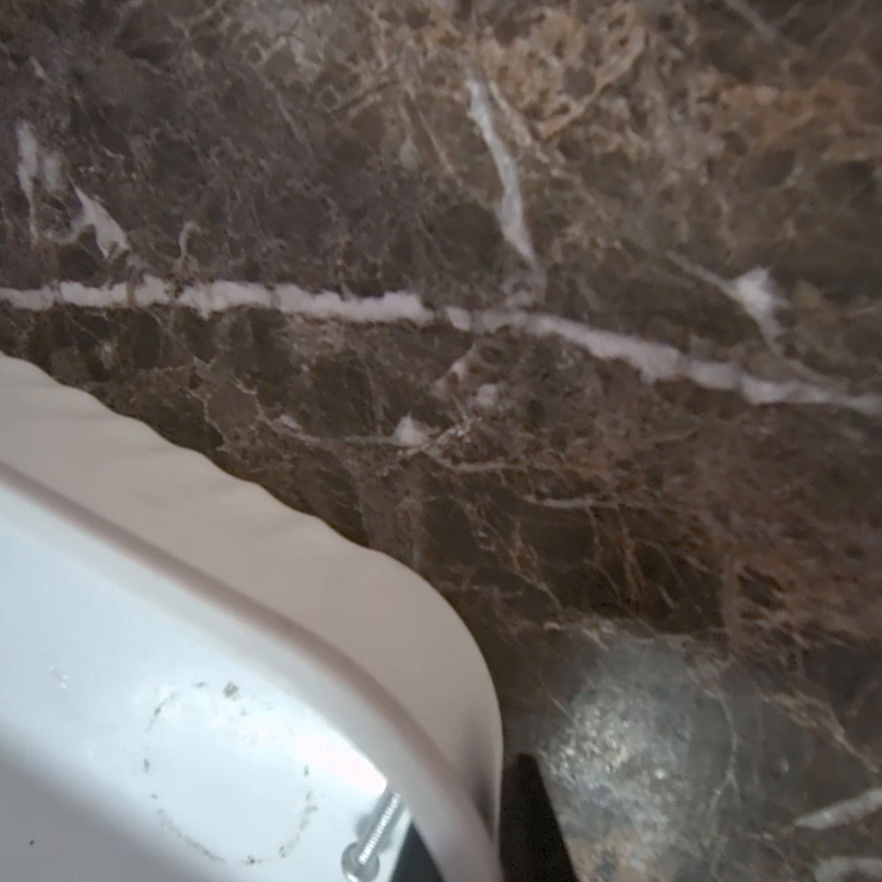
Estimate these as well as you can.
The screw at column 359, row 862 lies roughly 7.0 centimeters from the fingertips.
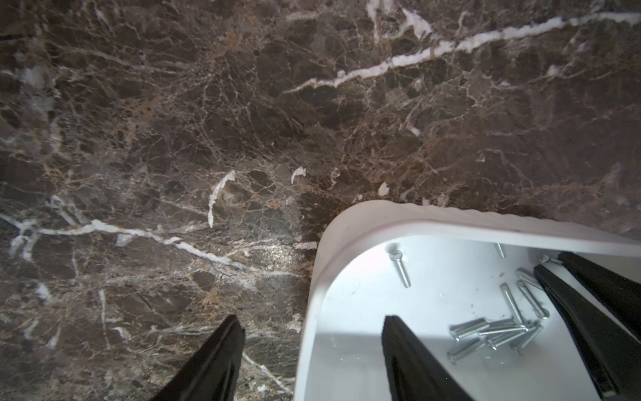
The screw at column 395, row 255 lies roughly 10.2 centimeters from the fingertips.
